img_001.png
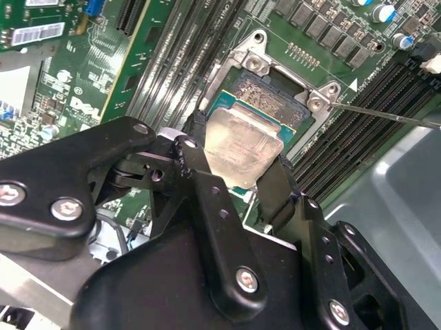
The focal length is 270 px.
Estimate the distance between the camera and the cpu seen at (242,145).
145 millimetres
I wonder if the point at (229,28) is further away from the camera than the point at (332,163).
no
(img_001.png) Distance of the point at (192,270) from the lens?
65 millimetres
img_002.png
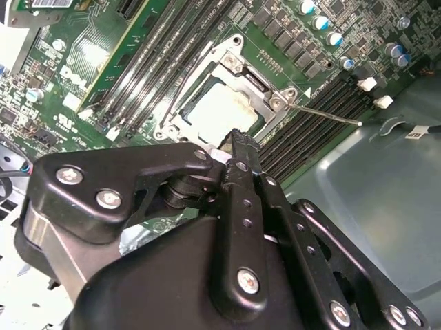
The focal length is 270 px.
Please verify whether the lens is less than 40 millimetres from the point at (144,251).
no
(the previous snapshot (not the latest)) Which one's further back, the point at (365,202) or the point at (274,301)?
the point at (365,202)
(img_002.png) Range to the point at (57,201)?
63 millimetres
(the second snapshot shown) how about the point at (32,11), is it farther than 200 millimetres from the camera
no
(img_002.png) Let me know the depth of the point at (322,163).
234 millimetres
